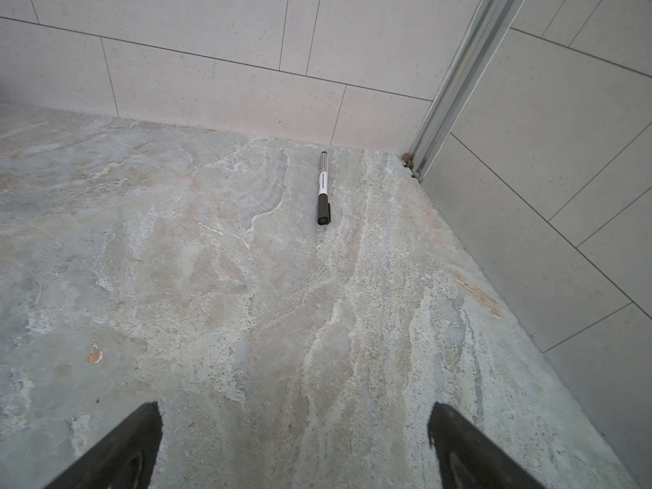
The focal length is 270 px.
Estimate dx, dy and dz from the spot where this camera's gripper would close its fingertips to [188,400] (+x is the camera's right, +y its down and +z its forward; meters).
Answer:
(-0.068, 0.030, 0.056)

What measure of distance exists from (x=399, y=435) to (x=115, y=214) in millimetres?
276

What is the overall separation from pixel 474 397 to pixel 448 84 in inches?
15.22

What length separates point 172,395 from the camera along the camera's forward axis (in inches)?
5.79

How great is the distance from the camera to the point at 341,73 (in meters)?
0.393

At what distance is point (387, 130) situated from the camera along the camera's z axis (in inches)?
17.83

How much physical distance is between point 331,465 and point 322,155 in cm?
34.6

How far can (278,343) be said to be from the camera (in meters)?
0.187

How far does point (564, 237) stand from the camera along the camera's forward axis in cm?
28.8

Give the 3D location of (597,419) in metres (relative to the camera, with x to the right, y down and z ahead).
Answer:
(0.223, 0.136, 0.248)

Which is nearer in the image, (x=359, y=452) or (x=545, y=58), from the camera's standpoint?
(x=359, y=452)

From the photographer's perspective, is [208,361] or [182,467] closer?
[182,467]

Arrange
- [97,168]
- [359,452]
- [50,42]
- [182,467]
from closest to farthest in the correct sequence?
[182,467], [359,452], [97,168], [50,42]

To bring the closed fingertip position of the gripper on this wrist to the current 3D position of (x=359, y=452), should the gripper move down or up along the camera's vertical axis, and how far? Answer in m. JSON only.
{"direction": "down", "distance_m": 0.057}

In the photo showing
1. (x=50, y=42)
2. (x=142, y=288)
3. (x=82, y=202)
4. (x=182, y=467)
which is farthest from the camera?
(x=50, y=42)

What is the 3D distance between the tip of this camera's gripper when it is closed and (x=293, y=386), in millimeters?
85

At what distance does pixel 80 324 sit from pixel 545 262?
0.401 meters

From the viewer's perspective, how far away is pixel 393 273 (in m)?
0.269

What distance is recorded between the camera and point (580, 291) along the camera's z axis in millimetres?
271

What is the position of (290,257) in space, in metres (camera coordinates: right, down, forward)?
(-0.034, 0.012, 0.247)

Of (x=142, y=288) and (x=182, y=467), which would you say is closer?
(x=182, y=467)

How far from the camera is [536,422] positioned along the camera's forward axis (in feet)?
0.665

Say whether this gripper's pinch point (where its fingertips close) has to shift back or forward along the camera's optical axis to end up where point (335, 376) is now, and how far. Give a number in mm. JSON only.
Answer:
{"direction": "forward", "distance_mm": 91}

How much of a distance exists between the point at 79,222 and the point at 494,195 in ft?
1.421

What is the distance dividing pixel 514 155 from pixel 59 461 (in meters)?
0.447

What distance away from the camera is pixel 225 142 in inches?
14.65

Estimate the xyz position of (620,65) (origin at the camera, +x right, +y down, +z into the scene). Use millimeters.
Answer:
(242, -139, 264)
